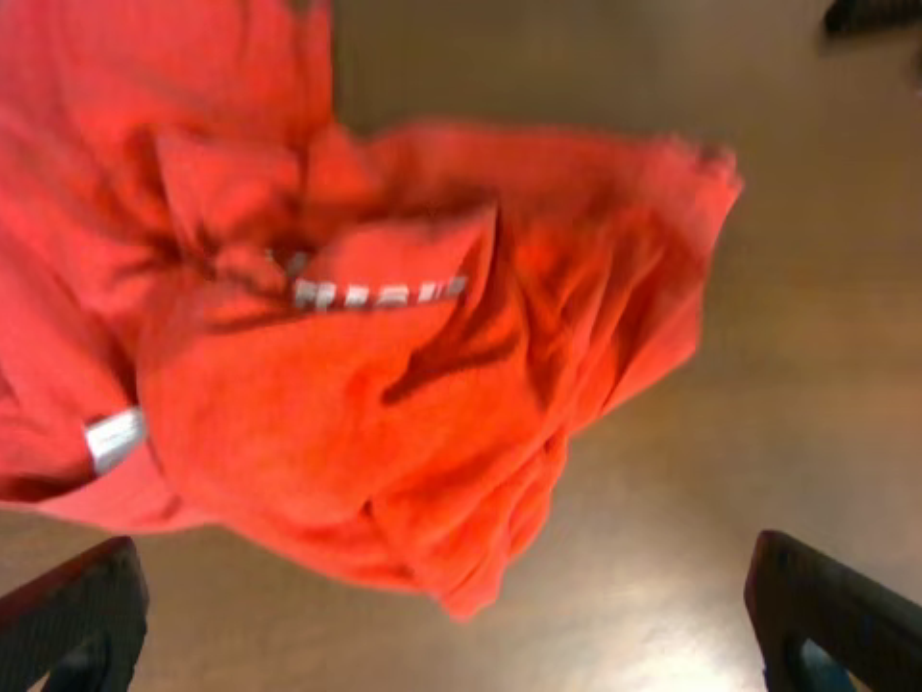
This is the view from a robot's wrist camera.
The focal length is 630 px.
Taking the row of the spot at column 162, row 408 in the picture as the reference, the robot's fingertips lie below it.
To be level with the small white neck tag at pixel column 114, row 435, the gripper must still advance 7 inches.
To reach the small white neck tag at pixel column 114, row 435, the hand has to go left.
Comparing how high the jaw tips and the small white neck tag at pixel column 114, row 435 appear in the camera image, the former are lower.
